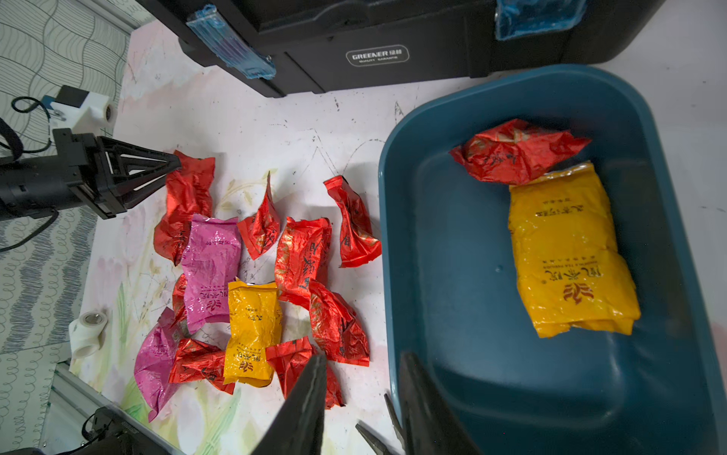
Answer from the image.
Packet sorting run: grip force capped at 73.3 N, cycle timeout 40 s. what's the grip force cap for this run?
73.3 N
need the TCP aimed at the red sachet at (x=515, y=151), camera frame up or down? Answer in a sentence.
To face the red sachet at (x=515, y=151) head-on, the arm should shift in its camera frame up.
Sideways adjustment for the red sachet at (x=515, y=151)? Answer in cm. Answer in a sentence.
The left/right displacement of the red sachet at (x=515, y=151) relative to the tool tip is 11.4 centimetres to the right.
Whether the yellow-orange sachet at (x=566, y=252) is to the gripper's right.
Yes.
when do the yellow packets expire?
Can't tell from the photo.
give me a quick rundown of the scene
Red, yellow and pink foil packets are scattered on a marked white surface, next to a teal bin that already holds one red and one yellow packet. A black case with blue latches sits along the top edge. Another black gripper reaches in from the left by a red packet, and dark gripper fingers show at the bottom.
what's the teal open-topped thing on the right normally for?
It's normally used for holding or storing loose items.
